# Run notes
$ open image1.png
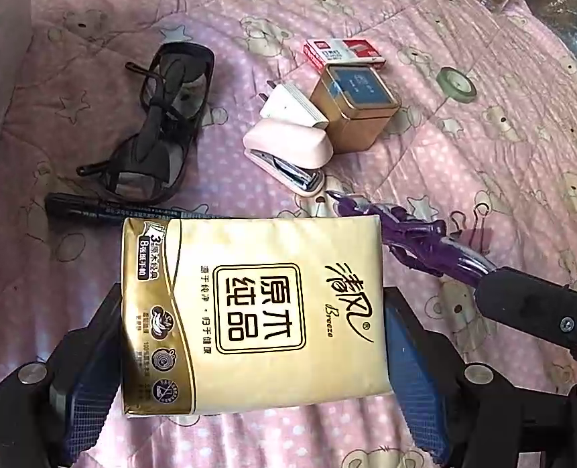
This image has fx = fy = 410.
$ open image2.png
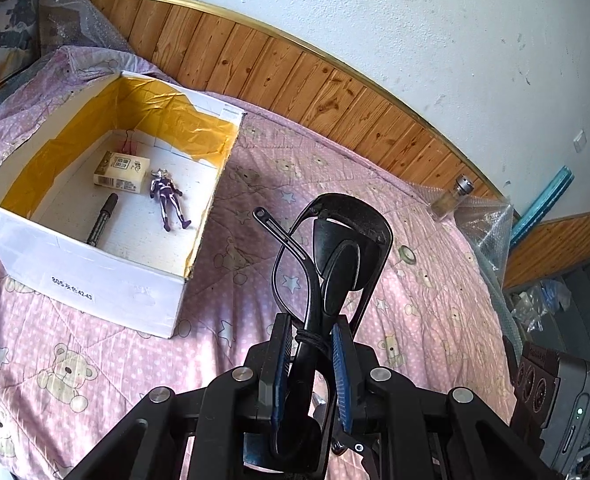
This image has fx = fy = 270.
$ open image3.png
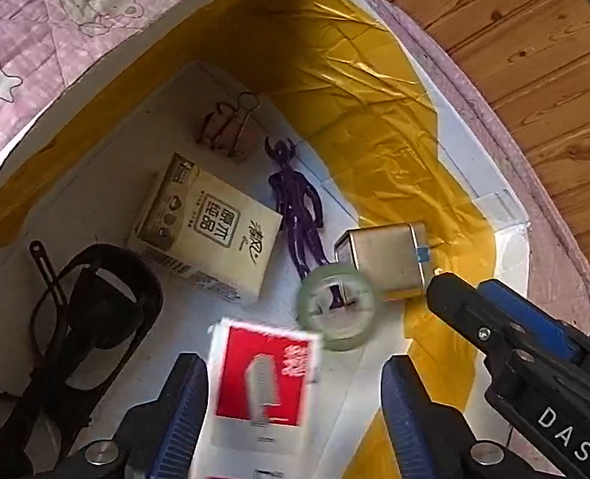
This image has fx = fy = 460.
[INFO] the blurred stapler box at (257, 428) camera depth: 15 cm
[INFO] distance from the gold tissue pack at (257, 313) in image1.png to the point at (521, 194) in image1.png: 35 cm
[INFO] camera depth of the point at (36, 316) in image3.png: 19 cm
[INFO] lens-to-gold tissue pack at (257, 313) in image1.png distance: 10 cm
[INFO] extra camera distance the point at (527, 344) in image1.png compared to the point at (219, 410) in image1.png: 18 cm
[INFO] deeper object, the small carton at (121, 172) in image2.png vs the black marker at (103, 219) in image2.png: the small carton
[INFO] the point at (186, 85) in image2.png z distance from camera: 60 cm
